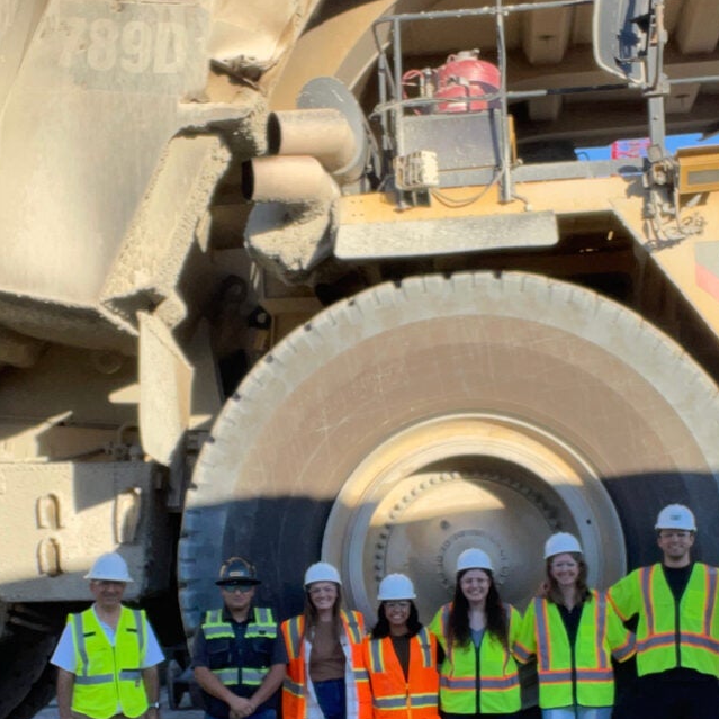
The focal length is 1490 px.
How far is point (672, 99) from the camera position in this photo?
759 cm

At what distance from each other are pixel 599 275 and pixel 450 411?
120 centimetres

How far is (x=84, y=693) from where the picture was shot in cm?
510

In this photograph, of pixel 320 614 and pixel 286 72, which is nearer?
pixel 320 614

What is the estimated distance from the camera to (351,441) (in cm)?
527

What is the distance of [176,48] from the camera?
5.30m

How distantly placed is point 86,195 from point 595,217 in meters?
1.82

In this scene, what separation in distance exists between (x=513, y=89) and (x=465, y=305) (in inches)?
94.5

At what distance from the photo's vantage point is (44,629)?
6226mm

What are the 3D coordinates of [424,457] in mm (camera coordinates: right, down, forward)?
(230, 345, 5260)

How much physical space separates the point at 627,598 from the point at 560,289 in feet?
3.54

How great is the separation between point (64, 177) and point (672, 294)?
2.33 m

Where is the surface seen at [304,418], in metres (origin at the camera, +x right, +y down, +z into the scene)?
(-0.20, 0.21, 5.27)

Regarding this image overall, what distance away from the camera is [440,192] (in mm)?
5350

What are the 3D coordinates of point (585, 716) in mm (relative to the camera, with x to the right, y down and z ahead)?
(742, 1170, 4925)

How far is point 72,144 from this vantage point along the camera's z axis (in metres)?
5.30

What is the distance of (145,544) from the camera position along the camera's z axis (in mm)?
5510

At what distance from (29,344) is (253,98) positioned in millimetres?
1419

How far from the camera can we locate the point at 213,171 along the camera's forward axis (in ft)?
17.6
